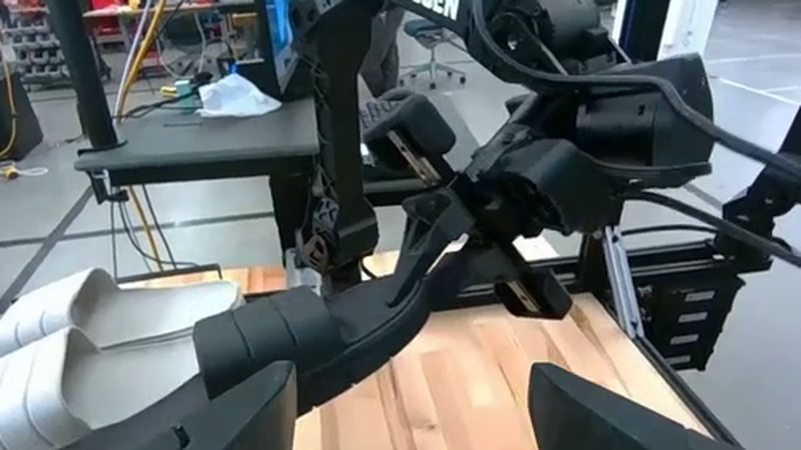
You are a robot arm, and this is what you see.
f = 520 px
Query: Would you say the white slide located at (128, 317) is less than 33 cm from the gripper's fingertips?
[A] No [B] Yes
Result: [A]
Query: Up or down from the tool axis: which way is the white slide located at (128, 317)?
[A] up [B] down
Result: [B]
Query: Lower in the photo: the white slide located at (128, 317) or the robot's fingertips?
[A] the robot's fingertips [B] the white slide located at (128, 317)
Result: [A]
